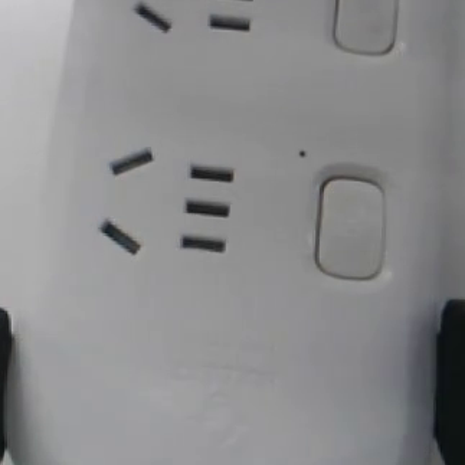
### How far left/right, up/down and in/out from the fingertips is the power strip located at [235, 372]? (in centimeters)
right 0.1 centimetres; up 0.5 centimetres; back 0.4 centimetres

